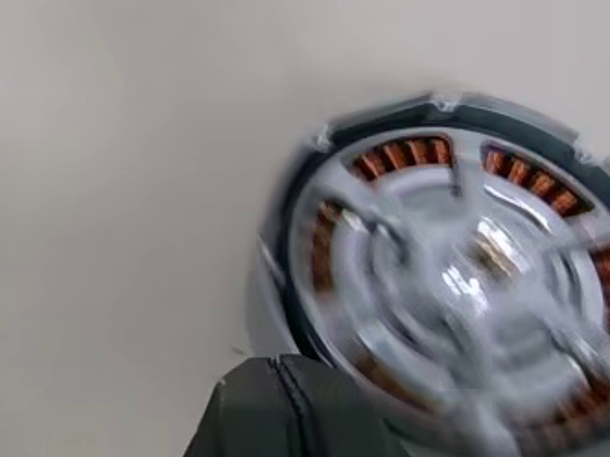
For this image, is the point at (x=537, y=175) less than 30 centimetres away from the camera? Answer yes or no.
yes

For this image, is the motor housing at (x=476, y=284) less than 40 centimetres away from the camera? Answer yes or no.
yes

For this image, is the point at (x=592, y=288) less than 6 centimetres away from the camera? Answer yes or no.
no

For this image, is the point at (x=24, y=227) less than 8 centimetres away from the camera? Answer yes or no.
no

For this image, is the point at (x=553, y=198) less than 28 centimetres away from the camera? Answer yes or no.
yes

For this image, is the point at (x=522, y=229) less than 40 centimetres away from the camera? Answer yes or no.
yes

